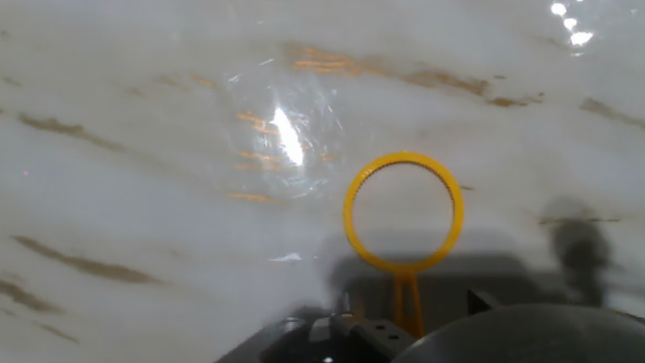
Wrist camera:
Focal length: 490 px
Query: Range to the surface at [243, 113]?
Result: About 24.4 cm
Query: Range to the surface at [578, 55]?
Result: About 24.8 cm
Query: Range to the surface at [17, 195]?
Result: About 24.2 cm
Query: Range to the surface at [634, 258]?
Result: About 24.5 cm
